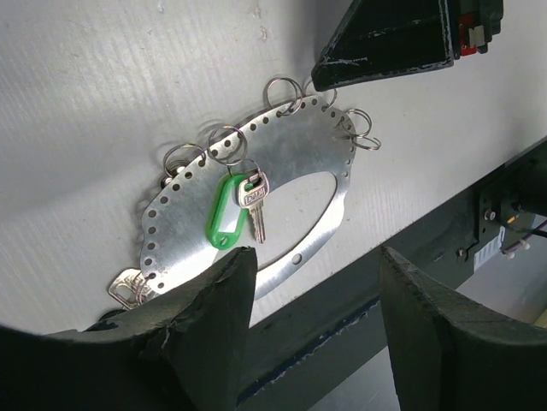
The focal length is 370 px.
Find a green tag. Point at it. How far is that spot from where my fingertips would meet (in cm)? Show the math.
Where the fingertips would meet: at (315, 255), depth ≈ 14.9 cm
Green tag: at (227, 217), depth ≈ 23.5 cm
Ahead = object depth − fingertip depth = 23.5 − 14.9 = 8.6 cm
Right of the fingertips ≈ -5.7 cm
Down from the fingertips ≈ -1.3 cm
Straight-line distance = √(ahead² + right² + down²) = √(8.6² + (-5.7)² + (-1.3)²) = 10.4 cm
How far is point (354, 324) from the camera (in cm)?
35.1
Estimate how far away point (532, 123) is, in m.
0.44
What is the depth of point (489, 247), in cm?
47.6
